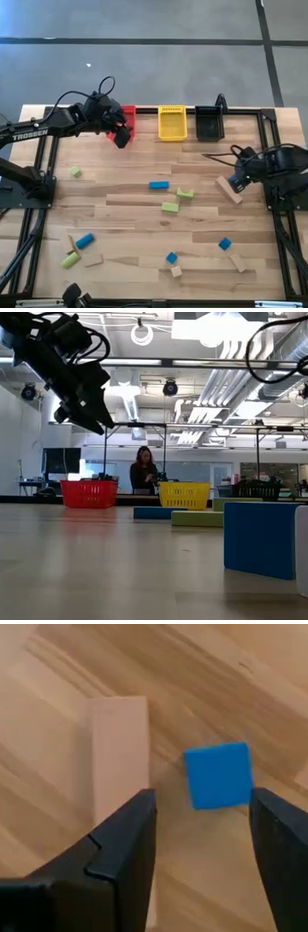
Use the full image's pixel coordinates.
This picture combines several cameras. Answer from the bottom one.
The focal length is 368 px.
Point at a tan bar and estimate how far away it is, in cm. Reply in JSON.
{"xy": [118, 762], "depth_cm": 21.7}
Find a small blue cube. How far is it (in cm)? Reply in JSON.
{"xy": [216, 776], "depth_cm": 18.6}
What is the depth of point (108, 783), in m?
0.216
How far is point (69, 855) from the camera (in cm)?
6.6
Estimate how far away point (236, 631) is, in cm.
22.0
